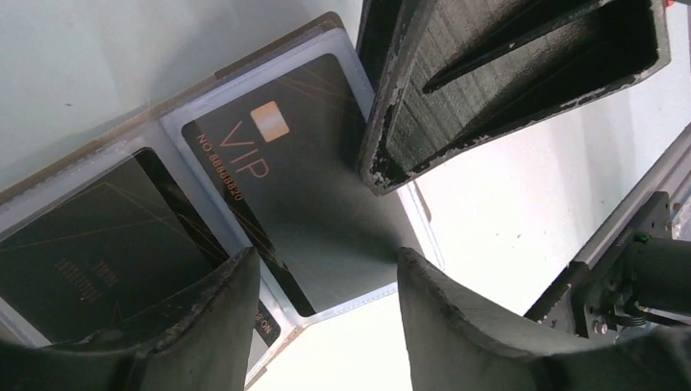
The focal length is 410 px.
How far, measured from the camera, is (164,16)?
13.5cm

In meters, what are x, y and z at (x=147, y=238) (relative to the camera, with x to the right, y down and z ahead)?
(-0.060, 0.013, 0.122)

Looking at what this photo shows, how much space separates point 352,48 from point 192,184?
0.217 ft

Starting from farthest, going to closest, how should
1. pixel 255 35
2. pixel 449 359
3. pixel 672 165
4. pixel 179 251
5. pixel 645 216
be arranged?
1. pixel 672 165
2. pixel 645 216
3. pixel 255 35
4. pixel 179 251
5. pixel 449 359

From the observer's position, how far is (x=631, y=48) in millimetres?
105

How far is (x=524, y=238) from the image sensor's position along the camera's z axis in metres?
0.279

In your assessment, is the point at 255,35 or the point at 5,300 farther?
the point at 255,35

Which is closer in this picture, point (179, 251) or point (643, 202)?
point (179, 251)

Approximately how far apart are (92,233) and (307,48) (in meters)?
0.082

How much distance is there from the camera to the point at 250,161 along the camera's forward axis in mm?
132

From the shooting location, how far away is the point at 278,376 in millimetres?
167

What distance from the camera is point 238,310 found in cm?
11.4

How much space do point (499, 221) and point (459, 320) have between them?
19.3 cm

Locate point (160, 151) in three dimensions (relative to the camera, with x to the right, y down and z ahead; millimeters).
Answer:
(-57, -14, 125)

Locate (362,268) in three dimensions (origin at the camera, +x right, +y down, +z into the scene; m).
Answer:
(0.006, 0.027, 0.151)

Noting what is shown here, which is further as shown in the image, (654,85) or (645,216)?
(654,85)

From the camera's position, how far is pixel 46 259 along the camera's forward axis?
10.7 centimetres

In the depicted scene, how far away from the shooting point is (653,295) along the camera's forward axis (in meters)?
0.346

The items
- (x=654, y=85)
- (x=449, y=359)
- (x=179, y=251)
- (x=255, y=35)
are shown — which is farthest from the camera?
(x=654, y=85)

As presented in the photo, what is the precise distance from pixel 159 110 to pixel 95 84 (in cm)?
1.9

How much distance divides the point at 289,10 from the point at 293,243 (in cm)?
9.2

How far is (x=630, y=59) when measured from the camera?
105 millimetres
